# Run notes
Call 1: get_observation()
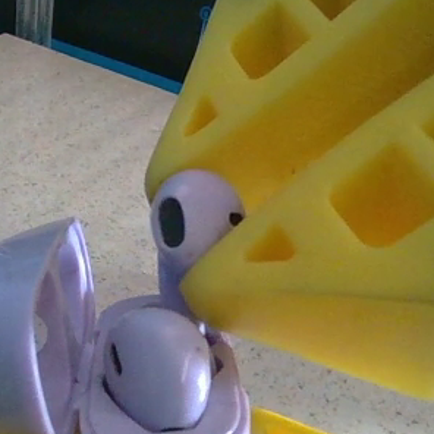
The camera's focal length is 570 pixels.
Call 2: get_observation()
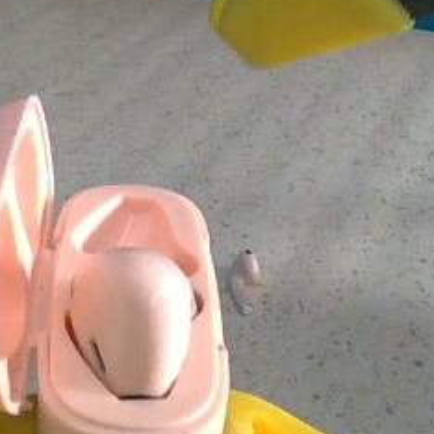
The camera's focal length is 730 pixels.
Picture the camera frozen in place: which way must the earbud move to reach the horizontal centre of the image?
right
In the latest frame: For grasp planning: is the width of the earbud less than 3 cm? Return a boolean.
true
